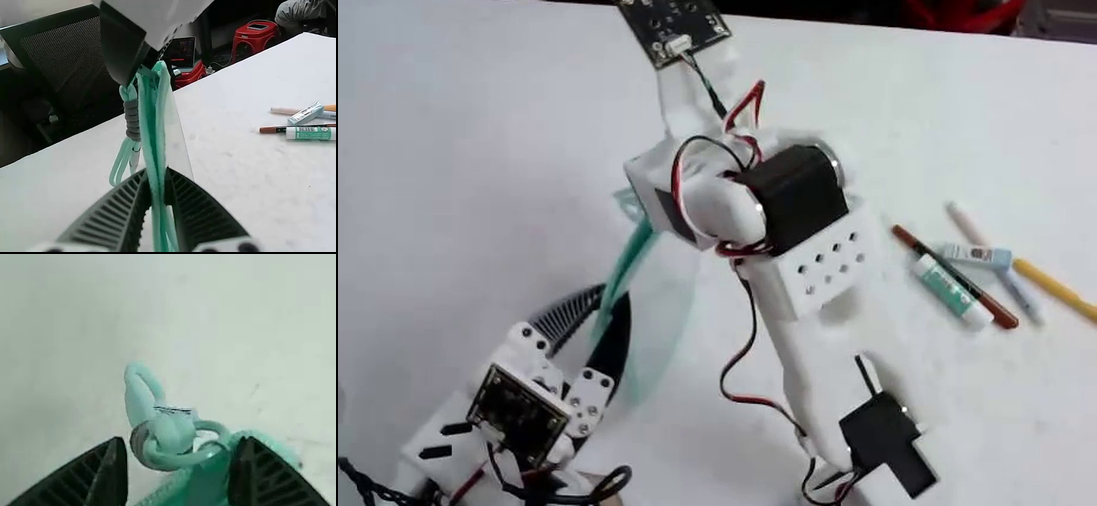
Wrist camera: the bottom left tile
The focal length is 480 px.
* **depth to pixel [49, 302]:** 344 millimetres
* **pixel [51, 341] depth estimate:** 338 millimetres
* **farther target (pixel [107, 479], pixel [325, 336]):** pixel [325, 336]
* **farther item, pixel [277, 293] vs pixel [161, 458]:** pixel [277, 293]
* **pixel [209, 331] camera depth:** 342 millimetres
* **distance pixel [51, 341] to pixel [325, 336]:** 193 millimetres
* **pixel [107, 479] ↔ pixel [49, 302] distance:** 248 millimetres
